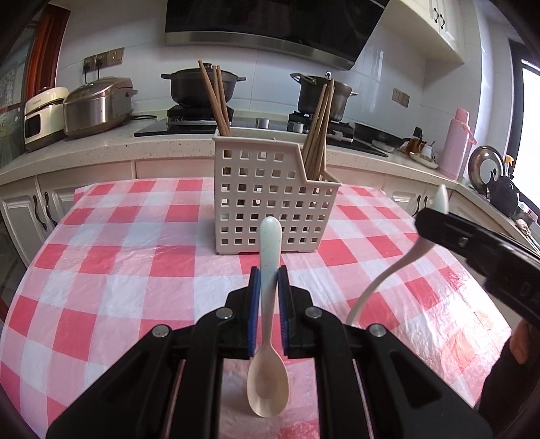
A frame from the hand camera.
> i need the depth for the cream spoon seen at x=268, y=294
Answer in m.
Looks like 0.120 meters.
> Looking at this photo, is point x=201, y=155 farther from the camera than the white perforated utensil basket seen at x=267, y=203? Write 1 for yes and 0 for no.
1
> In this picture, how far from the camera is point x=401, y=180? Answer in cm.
63.1 centimeters.
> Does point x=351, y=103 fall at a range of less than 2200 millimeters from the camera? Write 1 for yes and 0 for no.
1
